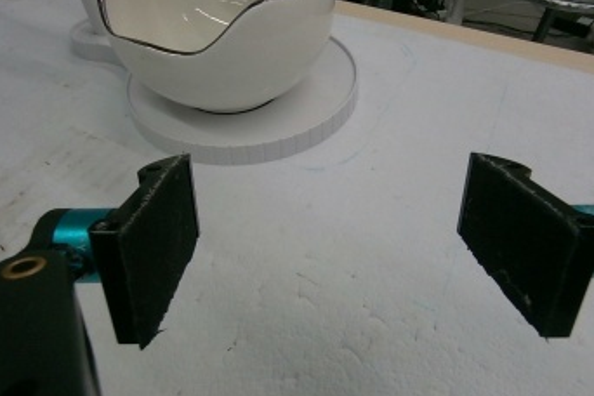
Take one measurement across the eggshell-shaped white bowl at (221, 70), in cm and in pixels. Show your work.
Real size ≈ 11.3 cm
Opposite edges: (115, 51), (320, 51)
Apparent size = 320 - 115 = 205 px
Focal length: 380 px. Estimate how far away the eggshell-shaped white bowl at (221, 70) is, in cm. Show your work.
Depth = focal length * real size / apparent size = 380 * 11.3 / 205 = 20.9 cm
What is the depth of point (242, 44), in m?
0.181
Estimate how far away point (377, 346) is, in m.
0.157
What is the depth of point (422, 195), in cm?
21.2
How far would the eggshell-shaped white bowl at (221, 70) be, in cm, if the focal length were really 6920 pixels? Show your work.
Depth = focal length * real size / apparent size = 6920 * 11.3 / 205 = 381.4 cm
